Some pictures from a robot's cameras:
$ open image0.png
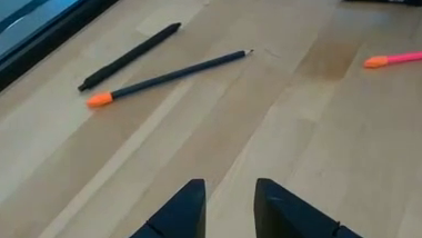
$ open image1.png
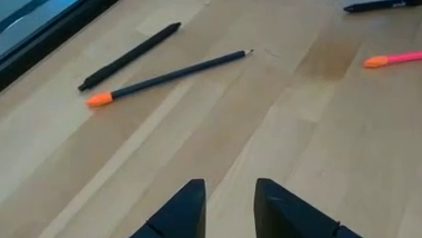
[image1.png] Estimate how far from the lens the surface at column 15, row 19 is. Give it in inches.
roughly 73.9 inches

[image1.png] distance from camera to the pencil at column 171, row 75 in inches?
roughly 14.9 inches

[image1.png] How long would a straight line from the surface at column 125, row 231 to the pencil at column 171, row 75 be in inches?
roughly 6.7 inches

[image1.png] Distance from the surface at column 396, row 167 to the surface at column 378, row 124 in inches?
roughly 1.9 inches

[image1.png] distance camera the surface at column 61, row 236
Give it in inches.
roughly 10.6 inches

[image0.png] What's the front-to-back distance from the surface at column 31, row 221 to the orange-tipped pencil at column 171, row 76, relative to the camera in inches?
roughly 4.0 inches

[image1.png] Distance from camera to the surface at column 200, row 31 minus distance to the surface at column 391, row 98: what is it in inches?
roughly 2.2 inches

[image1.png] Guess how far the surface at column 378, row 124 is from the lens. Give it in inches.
roughly 13.9 inches

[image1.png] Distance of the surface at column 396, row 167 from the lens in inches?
roughly 12.7 inches

